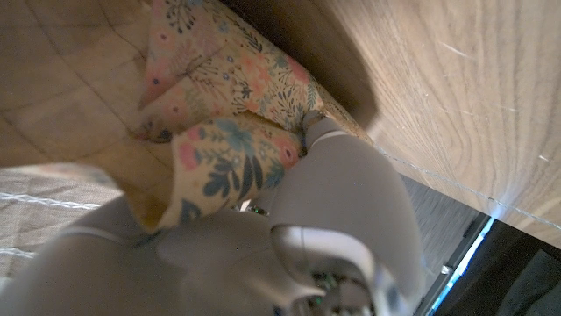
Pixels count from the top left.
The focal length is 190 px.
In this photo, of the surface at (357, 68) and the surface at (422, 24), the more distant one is the surface at (357, 68).
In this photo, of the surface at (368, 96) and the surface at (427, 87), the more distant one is the surface at (368, 96).
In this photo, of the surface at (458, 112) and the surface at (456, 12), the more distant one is the surface at (458, 112).
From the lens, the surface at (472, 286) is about 1.239 m away.
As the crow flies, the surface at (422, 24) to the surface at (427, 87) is 0.059 m.
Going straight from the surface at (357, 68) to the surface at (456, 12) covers 0.091 m.
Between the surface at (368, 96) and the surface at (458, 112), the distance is 0.082 m.
